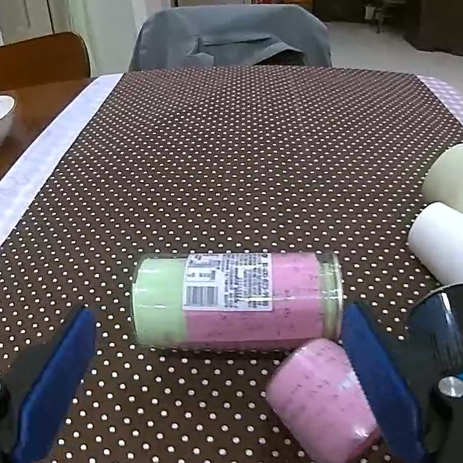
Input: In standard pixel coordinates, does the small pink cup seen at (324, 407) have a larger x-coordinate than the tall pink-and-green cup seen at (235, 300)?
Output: yes
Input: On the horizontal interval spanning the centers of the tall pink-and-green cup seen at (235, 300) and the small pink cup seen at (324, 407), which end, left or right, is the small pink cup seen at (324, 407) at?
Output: right
